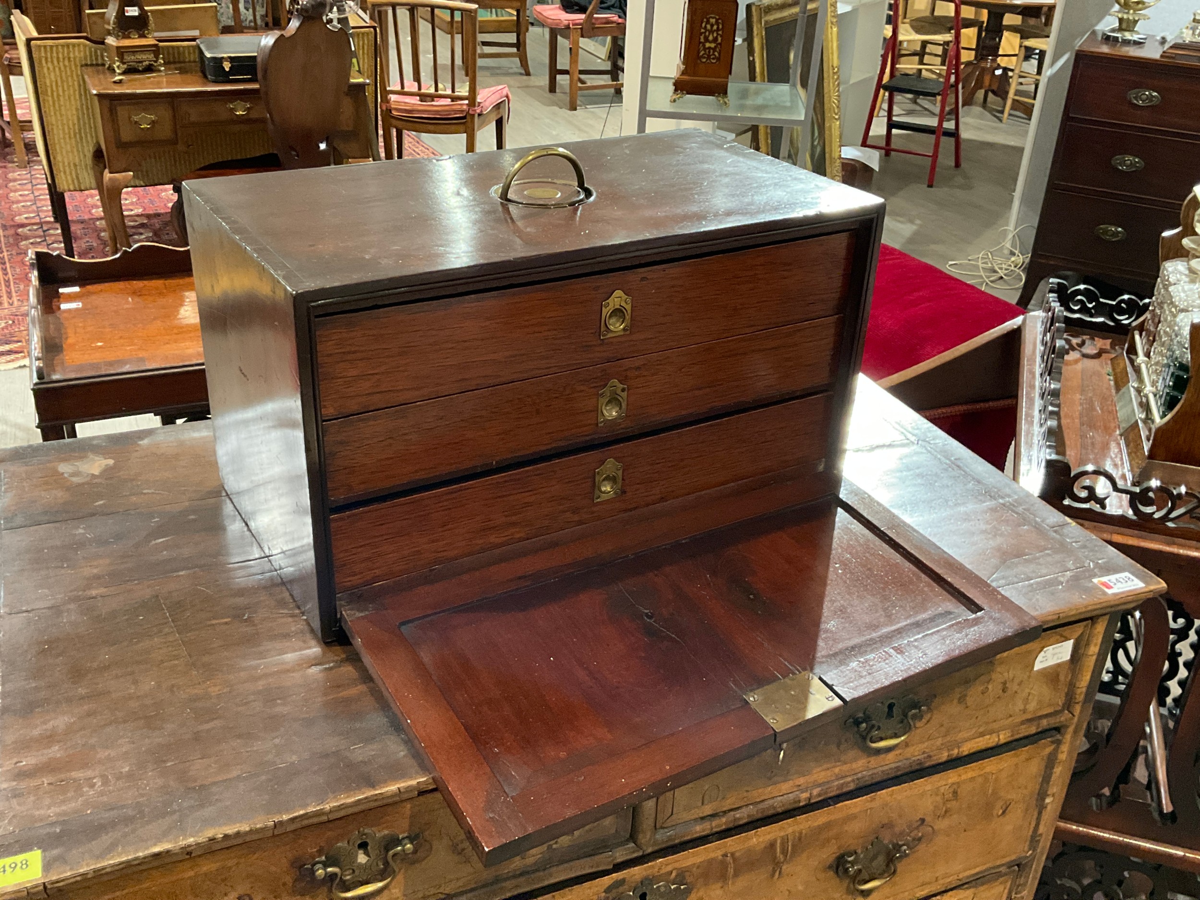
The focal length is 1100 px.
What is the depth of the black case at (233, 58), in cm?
336.9
